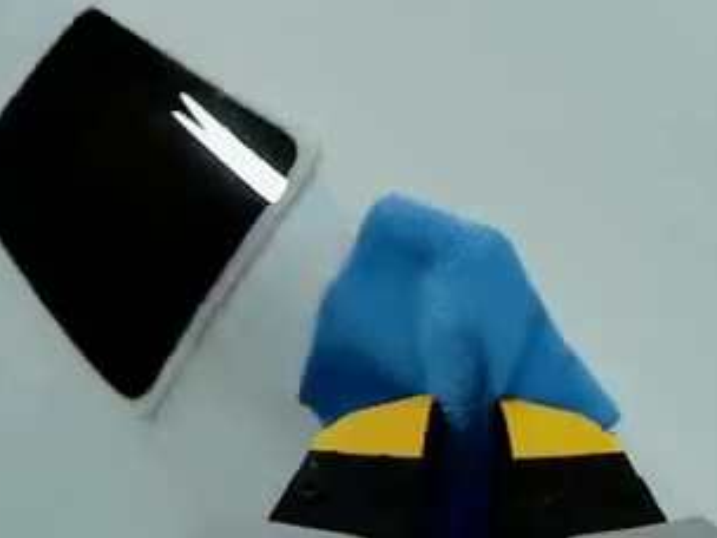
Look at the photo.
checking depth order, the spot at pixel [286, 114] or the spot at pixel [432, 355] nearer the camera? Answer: spot at pixel [432, 355]
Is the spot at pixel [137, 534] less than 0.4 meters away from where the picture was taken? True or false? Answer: True
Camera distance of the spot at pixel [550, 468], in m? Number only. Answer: 0.082
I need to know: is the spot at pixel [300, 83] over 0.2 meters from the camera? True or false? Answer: True
